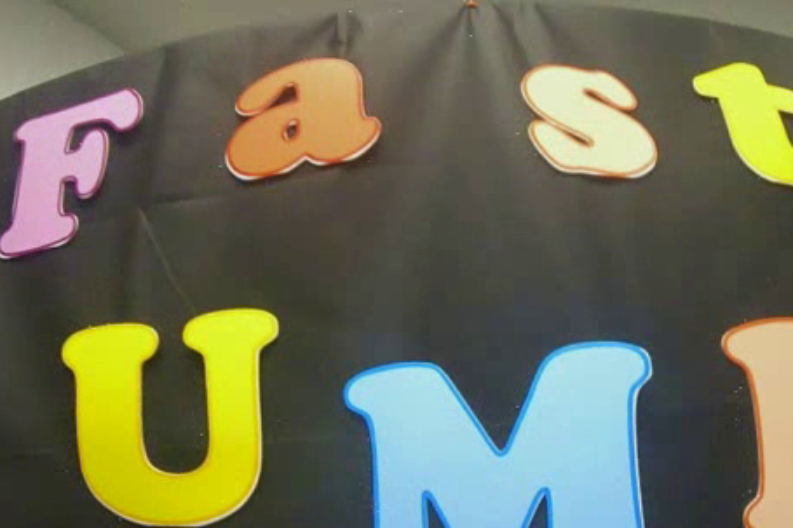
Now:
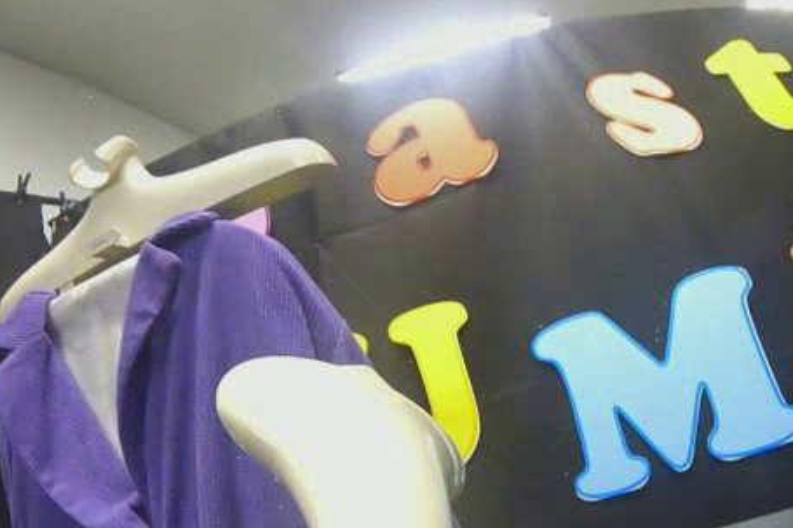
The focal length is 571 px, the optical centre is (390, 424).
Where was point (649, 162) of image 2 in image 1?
[570, 184]
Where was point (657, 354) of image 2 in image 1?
[498, 438]
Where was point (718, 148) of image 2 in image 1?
[669, 186]
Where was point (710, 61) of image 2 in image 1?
[700, 80]
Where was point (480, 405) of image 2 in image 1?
[265, 445]
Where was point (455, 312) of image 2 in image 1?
[266, 325]
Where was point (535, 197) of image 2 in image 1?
[409, 199]
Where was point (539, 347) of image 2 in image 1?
[353, 392]
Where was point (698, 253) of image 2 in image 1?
[594, 317]
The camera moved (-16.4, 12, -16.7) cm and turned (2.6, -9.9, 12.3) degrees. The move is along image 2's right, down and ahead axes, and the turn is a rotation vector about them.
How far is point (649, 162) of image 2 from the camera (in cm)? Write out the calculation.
Same point in image 1: (570, 184)
Lens distortion: too large to triangulate
Depth: about 75.5 cm
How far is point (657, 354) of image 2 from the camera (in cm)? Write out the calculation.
Same point in image 1: (498, 438)
Lens distortion: too large to triangulate
Depth: about 76.5 cm
